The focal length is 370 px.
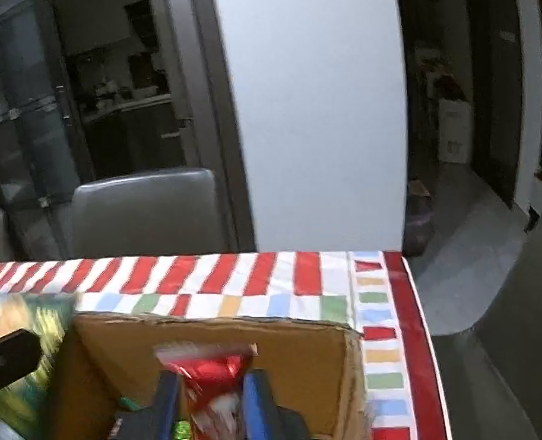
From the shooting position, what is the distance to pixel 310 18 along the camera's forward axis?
1089mm

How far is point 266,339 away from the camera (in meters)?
0.243

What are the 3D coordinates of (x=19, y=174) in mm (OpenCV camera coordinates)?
(-1306, -301, 1610)

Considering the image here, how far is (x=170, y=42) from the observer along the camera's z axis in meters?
1.410

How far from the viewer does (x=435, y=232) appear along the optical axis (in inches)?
82.73

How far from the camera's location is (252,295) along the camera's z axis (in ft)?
1.694

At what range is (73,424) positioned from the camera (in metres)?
0.245

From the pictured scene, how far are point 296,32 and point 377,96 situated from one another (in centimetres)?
34.5

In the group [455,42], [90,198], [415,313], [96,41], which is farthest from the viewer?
[96,41]

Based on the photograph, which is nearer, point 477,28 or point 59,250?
point 59,250

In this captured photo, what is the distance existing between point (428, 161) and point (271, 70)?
8.336ft

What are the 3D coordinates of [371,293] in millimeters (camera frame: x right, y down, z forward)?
(143, 98, 492)

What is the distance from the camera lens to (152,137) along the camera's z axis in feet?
11.228

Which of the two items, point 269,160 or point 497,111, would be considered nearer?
point 269,160

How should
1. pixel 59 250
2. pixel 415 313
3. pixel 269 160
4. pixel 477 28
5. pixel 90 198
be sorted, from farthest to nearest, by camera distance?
1. pixel 477 28
2. pixel 59 250
3. pixel 269 160
4. pixel 90 198
5. pixel 415 313

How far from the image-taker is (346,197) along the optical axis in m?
1.374

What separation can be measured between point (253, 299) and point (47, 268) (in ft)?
1.495

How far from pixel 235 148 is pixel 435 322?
3.578ft

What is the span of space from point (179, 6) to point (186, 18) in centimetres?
7.1

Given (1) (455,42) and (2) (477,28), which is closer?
(2) (477,28)

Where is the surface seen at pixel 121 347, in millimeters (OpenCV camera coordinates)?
(-122, 104, 271)

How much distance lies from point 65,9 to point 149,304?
3928 mm

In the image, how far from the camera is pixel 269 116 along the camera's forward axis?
126.7 centimetres
